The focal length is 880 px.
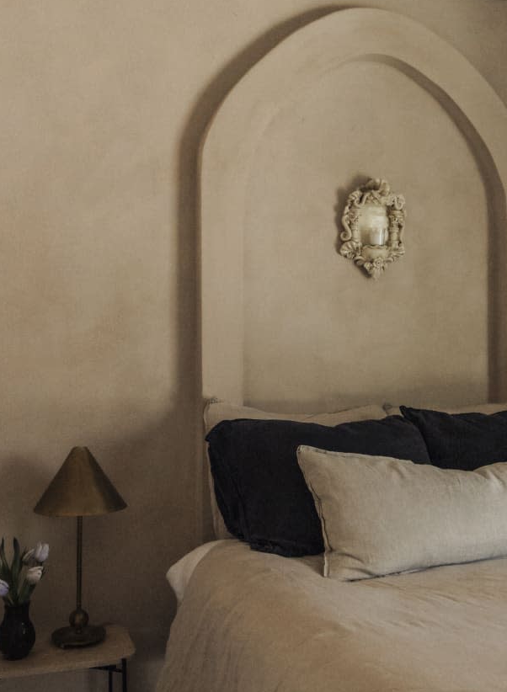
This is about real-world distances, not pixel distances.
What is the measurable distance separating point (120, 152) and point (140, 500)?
115 cm

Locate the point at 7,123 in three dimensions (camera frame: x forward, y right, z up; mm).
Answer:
(2801, -779, 705)

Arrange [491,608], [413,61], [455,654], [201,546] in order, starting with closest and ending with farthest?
[455,654], [491,608], [201,546], [413,61]

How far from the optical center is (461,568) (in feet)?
7.70

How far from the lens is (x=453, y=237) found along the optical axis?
10.9ft

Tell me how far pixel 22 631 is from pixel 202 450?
31.0 inches

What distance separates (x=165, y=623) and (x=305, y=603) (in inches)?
40.8

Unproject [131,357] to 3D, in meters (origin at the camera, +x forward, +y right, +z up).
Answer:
(2.93, -0.40, -0.04)

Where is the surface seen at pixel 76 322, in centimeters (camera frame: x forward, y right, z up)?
(287, -57, 8)

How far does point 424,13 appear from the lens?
3269mm

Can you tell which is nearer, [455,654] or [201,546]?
[455,654]

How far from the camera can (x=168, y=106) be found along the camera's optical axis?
2962 millimetres

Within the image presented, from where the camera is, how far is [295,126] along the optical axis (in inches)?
123

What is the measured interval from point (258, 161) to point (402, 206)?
558mm

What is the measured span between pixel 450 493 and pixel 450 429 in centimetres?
42

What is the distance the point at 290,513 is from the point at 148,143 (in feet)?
4.31

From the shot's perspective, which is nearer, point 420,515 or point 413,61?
point 420,515

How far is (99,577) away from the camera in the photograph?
2888 mm

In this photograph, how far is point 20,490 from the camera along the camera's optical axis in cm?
282

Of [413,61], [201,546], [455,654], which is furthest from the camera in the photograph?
[413,61]

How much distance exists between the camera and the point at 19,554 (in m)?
2.78

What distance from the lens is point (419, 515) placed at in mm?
2336

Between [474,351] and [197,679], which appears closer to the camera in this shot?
[197,679]
